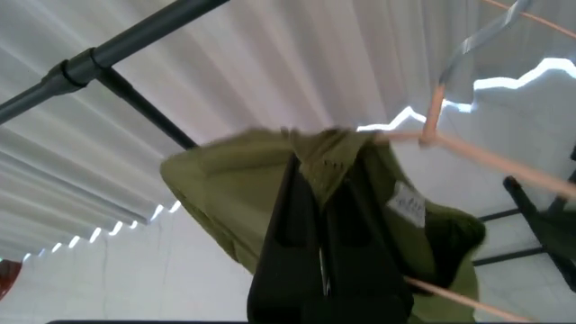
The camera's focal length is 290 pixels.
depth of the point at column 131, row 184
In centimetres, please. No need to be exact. 160 cm
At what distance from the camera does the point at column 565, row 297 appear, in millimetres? 898 mm
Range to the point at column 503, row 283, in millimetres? 978 mm
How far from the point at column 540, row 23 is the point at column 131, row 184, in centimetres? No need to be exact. 196 cm
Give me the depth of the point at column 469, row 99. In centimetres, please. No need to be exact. 131 cm
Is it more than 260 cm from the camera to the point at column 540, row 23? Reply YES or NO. NO
